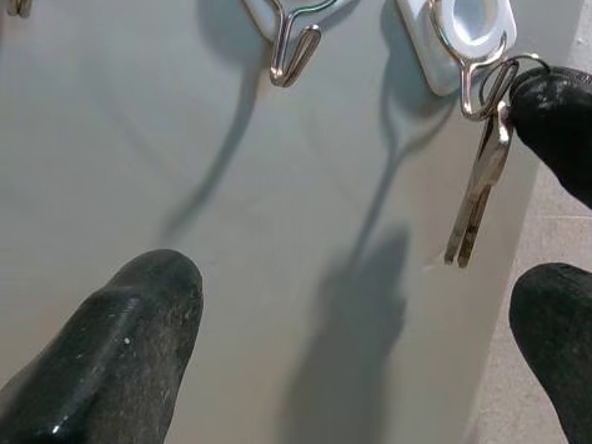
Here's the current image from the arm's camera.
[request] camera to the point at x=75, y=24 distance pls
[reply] 128mm.
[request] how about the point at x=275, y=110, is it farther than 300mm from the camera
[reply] No.
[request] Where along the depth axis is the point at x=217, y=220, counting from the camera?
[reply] 156mm.
